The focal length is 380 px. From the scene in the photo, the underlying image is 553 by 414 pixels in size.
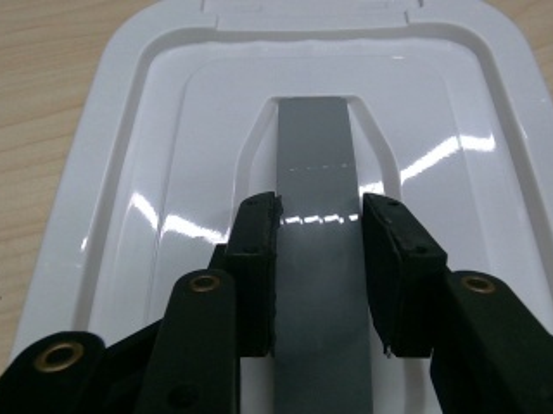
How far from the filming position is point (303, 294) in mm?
91

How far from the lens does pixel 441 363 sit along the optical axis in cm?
7.1

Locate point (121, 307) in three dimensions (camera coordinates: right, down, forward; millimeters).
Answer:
(-50, 33, 122)

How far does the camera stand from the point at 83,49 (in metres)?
0.170

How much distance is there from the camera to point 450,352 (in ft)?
0.219

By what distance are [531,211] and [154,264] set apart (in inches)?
5.20

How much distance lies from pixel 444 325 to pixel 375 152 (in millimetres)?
74

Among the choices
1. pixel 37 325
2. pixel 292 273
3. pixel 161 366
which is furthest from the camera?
pixel 37 325

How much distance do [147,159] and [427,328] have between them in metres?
0.104

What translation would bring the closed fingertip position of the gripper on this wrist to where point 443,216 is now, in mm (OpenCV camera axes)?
(45, -4, 16)

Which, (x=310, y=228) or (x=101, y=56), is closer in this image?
(x=310, y=228)

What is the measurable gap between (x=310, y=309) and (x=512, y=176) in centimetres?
9.7

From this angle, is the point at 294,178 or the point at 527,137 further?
the point at 527,137

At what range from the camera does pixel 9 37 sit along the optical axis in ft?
0.575

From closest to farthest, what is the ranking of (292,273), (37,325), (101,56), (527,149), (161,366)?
1. (161,366)
2. (292,273)
3. (37,325)
4. (527,149)
5. (101,56)

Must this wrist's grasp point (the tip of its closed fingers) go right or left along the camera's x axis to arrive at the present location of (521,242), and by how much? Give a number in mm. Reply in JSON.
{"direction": "right", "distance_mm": 70}

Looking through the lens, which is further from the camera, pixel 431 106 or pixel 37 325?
pixel 431 106

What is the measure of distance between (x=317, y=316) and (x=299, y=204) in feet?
0.097

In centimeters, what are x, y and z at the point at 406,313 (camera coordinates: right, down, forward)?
(2.6, 2.2, 7.5)

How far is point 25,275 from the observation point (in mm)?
128

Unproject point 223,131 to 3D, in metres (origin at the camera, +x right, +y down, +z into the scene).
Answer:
(-0.019, -0.027, 0.138)

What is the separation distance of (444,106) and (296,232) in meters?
0.091

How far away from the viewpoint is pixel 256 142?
0.438ft

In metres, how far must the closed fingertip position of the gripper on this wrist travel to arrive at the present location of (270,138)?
0.041

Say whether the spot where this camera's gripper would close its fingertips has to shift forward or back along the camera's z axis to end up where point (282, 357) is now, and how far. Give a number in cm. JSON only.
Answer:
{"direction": "back", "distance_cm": 2.8}

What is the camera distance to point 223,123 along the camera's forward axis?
14.1 cm

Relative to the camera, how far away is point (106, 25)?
17.6 cm
